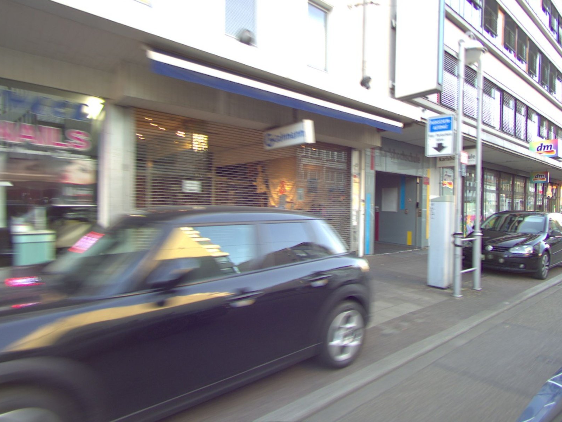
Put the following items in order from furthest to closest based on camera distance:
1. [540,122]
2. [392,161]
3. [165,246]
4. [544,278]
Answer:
[540,122]
[392,161]
[544,278]
[165,246]

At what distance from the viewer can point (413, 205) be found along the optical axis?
12319 millimetres

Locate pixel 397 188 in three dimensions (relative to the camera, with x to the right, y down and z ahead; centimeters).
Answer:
(426, -79, 1279)

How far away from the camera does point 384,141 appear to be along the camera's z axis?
10431mm

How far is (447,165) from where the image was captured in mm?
13037

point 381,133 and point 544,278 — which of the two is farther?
point 381,133

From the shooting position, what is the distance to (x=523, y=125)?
18731 mm

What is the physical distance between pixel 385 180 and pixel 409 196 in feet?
3.66

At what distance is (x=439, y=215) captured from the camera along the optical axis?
12.8m

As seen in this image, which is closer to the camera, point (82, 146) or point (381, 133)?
point (82, 146)

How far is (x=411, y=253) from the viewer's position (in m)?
10.5

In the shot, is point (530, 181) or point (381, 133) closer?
point (381, 133)

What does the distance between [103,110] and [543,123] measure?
80.5 ft

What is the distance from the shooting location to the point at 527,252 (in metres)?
7.49

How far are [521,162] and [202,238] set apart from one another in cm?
1818

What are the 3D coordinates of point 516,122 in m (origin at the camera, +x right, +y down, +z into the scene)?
(12.01, -4.34, 17.85)

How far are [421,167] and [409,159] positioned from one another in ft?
2.68

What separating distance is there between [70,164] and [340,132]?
551 centimetres

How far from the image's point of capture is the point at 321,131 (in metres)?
7.75

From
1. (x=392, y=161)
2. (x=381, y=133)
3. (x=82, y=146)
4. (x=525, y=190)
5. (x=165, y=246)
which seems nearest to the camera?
(x=165, y=246)

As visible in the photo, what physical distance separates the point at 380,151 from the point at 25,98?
847 cm

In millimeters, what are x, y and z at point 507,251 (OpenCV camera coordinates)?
(4951, 850, 7673)

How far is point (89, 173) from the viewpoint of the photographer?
5.45 m
